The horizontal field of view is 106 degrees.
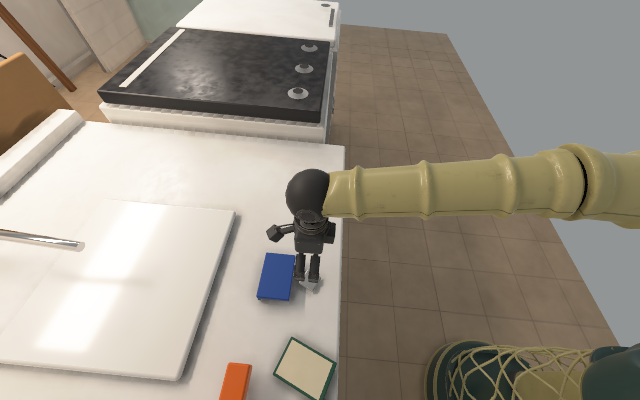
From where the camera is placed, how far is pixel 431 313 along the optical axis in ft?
5.11

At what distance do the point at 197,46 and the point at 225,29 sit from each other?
0.930 ft

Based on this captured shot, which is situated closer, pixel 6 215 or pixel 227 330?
pixel 227 330

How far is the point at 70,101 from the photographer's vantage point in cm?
263.1

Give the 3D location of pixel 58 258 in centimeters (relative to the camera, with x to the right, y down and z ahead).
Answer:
(-75.5, 16.9, 69.9)

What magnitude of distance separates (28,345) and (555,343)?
2.39 metres

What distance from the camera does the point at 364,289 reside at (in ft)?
5.32

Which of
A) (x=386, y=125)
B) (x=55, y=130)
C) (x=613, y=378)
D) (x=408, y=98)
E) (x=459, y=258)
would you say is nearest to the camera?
(x=613, y=378)

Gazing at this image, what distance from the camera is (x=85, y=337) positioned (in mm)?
590

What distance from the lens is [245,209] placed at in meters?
0.86

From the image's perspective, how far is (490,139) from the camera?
8.625 feet

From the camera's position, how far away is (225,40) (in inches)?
51.99

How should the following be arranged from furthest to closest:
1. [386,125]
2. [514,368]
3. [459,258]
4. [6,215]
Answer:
[386,125], [459,258], [514,368], [6,215]

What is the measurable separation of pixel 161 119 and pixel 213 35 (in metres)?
0.65

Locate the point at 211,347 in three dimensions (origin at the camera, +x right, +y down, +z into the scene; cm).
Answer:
(-27.5, 37.3, 61.3)

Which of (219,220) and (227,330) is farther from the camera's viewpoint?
(219,220)

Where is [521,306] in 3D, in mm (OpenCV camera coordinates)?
(1341, 709, 1612)

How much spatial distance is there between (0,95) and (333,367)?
58.96 inches

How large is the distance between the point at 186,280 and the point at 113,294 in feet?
0.60

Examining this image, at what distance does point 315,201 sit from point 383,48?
14.235 feet

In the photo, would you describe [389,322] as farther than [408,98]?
No

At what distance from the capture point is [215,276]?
0.72m

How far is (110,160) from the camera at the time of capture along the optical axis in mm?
959
